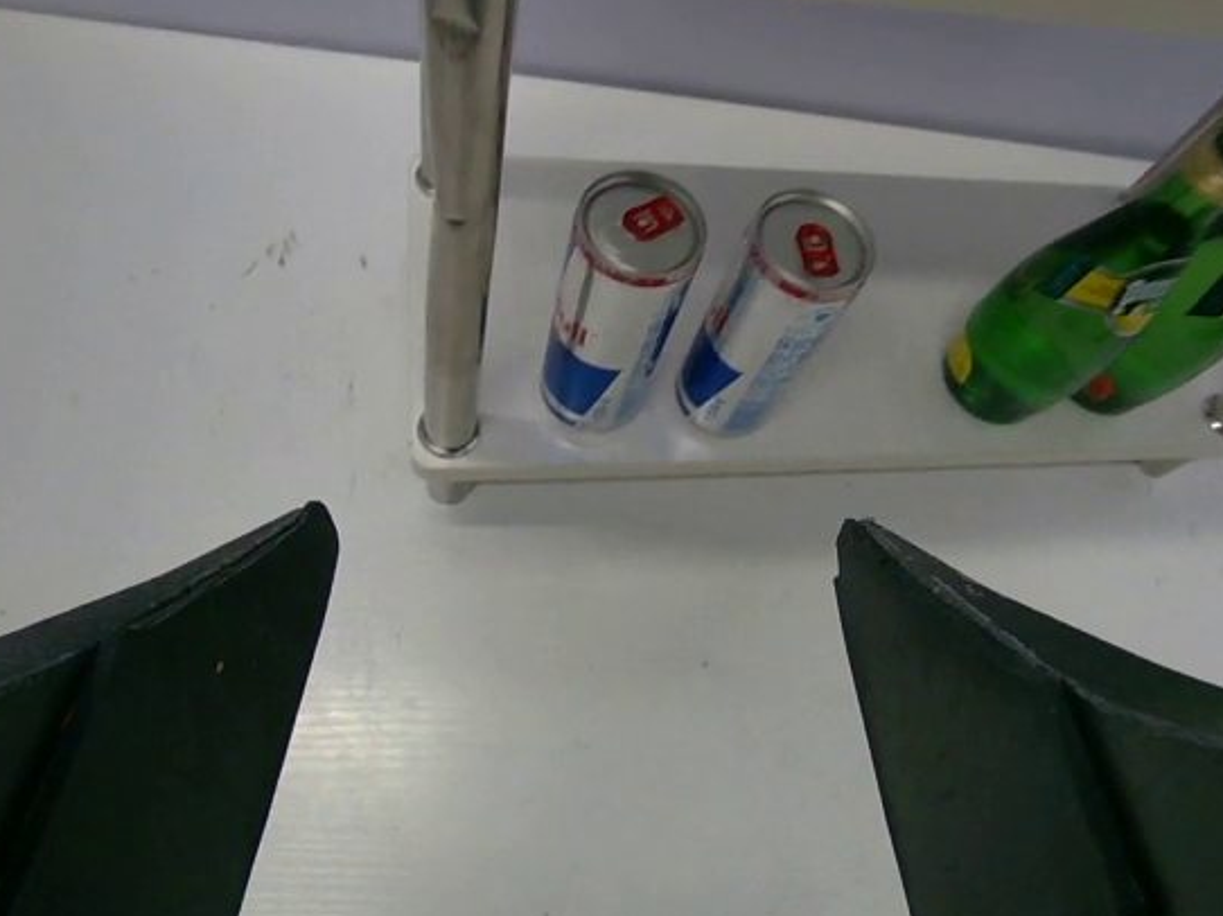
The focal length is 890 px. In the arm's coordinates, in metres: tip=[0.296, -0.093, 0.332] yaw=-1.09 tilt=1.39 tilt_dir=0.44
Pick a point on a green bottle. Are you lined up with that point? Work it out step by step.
Green bottle: pixel (1063, 312)
Going straight down, the gripper lands at: (469, 777)
Offset right in the image ~ 0.247 m
Offset up in the image ~ 0.190 m
Image right, in the arm's axes = (cos(yaw), sin(yaw)) = (cos(-1.09), sin(-1.09)) = (0.462, -0.887)
Image up, in the arm's axes = (-sin(yaw), cos(yaw)) = (0.887, 0.462)
Move = offset right * image right + offset up * image up = 0.247 * (0.462, -0.887) + 0.190 * (0.887, 0.462) = (0.283, -0.131) m
New position = tip + move = (0.296, -0.093) + (0.283, -0.131) = (0.579, -0.224) m
Length of the move = sqrt(0.283**2 + (-0.131)**2) = 0.312 m
Lined up (within 0.02 m)? 0.312 >= 0.02, so no
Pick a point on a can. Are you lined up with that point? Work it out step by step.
Can: pixel (637, 231)
Going straight down, the gripper lands at: (469, 777)
Offset right in the image ~ 0.036 m
Offset up in the image ~ 0.170 m
Image right, in the arm's axes = (cos(yaw), sin(yaw)) = (cos(-1.09), sin(-1.09)) = (0.462, -0.887)
Image up, in the arm's axes = (-sin(yaw), cos(yaw)) = (0.887, 0.462)
Move = offset right * image right + offset up * image up = 0.036 * (0.462, -0.887) + 0.170 * (0.887, 0.462) = (0.167, 0.047) m
New position = tip + move = (0.296, -0.093) + (0.167, 0.047) = (0.463, -0.046) m
Length of the move = sqrt(0.167**2 + 0.047**2) = 0.173 m
Lined up (within 0.02 m)? 0.173 >= 0.02, so no
